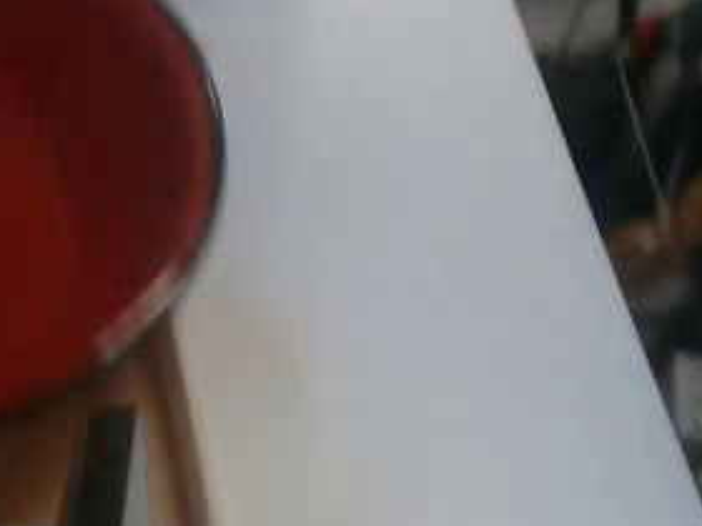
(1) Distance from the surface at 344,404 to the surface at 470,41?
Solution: 13.8 centimetres
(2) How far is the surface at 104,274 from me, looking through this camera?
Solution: 40.9 centimetres
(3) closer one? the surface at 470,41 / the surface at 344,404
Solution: the surface at 344,404
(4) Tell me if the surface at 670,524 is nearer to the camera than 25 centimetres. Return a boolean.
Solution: false
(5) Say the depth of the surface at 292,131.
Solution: 46.6 centimetres
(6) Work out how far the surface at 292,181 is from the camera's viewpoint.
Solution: 45.7 centimetres
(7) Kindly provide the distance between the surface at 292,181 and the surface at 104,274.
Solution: 7.5 centimetres
